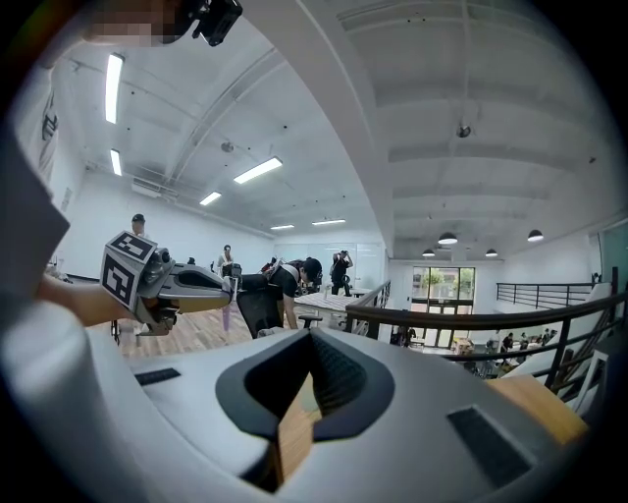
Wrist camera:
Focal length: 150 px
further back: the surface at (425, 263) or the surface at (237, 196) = surface at (425, 263)
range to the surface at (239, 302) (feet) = 3.9
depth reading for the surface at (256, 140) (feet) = 9.0
